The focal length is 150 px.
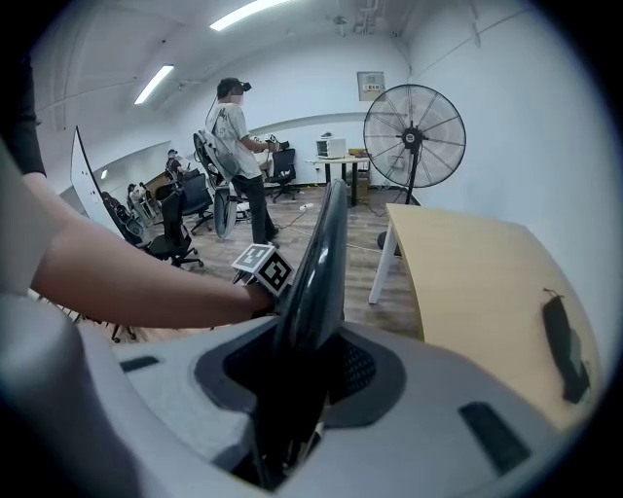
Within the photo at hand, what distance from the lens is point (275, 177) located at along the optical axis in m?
2.75

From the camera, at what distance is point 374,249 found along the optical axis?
4.919ft

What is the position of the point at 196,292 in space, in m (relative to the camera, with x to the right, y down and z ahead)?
(-0.157, 0.064, 0.188)

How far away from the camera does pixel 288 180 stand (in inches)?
111.90

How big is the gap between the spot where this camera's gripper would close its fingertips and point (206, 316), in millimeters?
175

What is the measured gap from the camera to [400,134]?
851 millimetres

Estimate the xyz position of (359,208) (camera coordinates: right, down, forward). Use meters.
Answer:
(0.946, -0.666, 2.240)

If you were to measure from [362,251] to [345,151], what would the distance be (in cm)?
146.5

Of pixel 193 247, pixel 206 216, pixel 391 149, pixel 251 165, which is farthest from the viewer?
pixel 206 216

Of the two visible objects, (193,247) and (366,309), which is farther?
(193,247)

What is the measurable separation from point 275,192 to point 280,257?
3.46 m

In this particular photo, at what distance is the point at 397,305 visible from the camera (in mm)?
996

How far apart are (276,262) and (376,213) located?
7.328 ft

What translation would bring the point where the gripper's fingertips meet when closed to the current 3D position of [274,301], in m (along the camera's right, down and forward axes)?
(-0.042, 0.040, 0.150)

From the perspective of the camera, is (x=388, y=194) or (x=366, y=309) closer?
(x=366, y=309)

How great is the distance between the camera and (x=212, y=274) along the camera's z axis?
156.4 centimetres

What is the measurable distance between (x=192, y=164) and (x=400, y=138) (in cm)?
530.2

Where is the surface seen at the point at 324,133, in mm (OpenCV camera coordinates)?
(351, -1740, 1854)

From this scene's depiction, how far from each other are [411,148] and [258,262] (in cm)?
139.6

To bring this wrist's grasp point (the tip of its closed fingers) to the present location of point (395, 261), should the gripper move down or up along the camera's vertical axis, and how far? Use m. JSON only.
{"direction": "down", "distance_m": 0.064}

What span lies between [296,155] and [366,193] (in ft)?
5.79

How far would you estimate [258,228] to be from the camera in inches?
60.17

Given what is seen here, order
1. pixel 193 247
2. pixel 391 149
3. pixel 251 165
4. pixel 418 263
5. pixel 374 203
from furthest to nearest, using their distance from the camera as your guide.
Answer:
1. pixel 374 203
2. pixel 193 247
3. pixel 251 165
4. pixel 391 149
5. pixel 418 263

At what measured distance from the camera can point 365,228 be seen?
1817 millimetres

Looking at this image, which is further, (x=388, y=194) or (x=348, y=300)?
(x=388, y=194)

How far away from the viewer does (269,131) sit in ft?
9.00

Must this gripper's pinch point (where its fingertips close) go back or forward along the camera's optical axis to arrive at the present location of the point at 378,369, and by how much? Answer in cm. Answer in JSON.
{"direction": "back", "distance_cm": 5.1}
